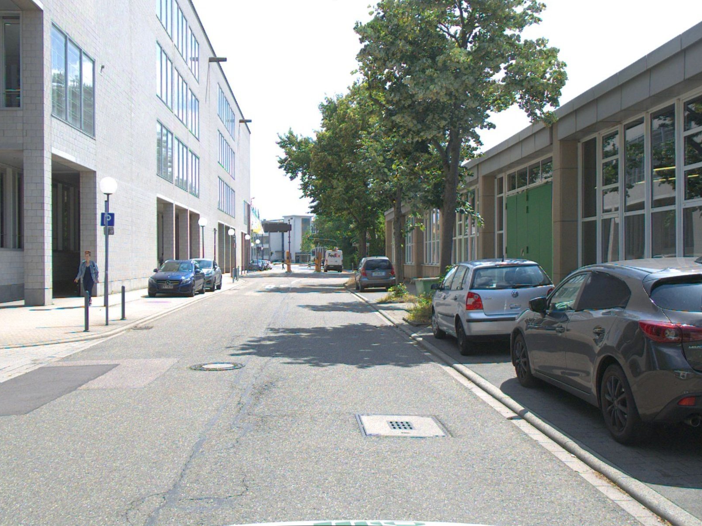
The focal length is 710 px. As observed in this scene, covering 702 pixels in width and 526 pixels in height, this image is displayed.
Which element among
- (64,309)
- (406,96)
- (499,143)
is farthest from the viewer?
(499,143)

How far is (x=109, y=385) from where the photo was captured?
348 inches

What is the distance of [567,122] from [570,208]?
204 cm

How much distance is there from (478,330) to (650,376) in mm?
5644

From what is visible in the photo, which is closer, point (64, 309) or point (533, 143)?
point (533, 143)

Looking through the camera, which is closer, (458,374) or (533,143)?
(458,374)

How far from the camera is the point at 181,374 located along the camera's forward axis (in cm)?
965

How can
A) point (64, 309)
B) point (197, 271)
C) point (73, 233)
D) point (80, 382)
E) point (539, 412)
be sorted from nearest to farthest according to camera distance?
point (539, 412)
point (80, 382)
point (64, 309)
point (197, 271)
point (73, 233)

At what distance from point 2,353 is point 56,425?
6162mm

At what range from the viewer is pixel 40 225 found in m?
22.2

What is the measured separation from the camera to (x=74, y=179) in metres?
29.8

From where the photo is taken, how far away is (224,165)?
238ft

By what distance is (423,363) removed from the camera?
10920 millimetres

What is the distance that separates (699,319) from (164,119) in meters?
39.2

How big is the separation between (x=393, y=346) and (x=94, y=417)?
693 centimetres

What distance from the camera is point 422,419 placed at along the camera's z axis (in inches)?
276

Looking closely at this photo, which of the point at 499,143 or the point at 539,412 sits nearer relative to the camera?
the point at 539,412

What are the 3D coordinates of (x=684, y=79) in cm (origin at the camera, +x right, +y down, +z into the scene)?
(546, -288, 1174)

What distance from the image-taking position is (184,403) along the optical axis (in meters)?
7.57

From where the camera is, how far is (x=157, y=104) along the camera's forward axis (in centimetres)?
3915

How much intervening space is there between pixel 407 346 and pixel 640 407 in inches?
298

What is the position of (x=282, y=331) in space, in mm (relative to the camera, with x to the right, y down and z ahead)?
(-1489, 1430, 15429)

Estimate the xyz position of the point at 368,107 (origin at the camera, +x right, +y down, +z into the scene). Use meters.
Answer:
(0.45, -3.81, 18.22)
